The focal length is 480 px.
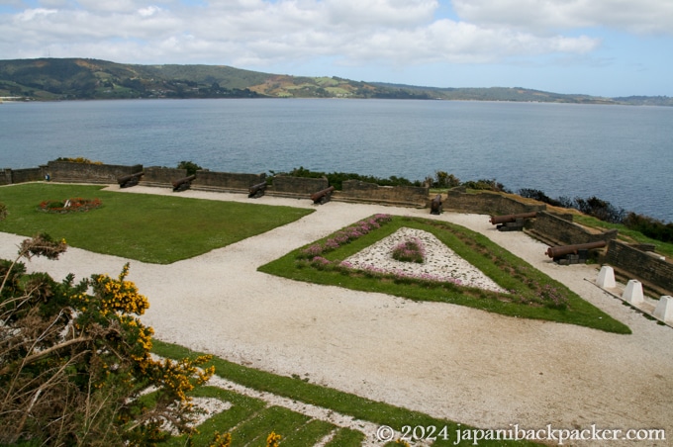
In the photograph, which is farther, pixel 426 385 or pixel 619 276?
pixel 619 276

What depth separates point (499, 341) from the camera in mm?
11758

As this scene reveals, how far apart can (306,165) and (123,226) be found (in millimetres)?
39266

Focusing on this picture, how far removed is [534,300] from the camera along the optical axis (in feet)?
46.8

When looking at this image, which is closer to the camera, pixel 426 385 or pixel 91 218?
pixel 426 385

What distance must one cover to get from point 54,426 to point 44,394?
35 cm

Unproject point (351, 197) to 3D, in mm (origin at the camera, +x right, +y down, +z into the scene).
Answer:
(910, -1556, 28188)

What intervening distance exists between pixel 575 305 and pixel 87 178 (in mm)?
31426

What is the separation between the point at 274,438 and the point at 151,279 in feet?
38.9

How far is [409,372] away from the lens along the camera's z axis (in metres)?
10.2

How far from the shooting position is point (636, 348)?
11.6 m

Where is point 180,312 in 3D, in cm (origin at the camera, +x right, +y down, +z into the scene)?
(-433, 246, 1320)

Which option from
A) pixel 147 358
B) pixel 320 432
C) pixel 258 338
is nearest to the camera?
pixel 147 358

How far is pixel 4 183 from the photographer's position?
3180 centimetres

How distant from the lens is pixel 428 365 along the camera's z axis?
34.4ft

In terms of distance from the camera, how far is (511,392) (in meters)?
9.48

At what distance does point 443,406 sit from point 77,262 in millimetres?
13859

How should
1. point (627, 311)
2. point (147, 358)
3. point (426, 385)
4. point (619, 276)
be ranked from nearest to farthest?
point (147, 358) < point (426, 385) < point (627, 311) < point (619, 276)

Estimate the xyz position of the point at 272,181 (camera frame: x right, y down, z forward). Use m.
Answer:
(-4.00, -2.64, 29.80)

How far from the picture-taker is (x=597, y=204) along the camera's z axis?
3450 centimetres

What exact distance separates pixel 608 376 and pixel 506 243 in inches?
423

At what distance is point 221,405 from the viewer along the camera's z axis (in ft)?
29.2

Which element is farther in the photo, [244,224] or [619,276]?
[244,224]
